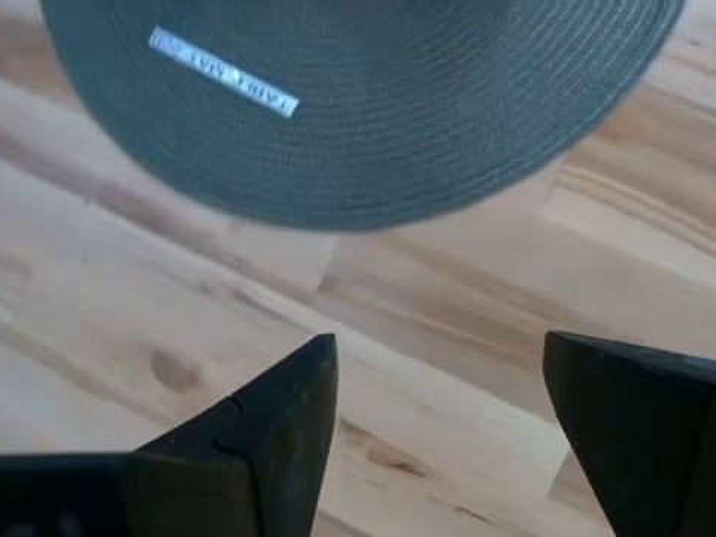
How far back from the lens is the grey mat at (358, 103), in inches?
9.9 in

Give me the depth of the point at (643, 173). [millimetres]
215 mm

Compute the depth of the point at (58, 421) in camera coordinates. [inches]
11.6 in

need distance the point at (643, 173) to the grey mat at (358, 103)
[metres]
0.143 m

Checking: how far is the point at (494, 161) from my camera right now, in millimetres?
233 mm

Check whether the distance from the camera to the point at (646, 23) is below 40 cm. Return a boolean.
true

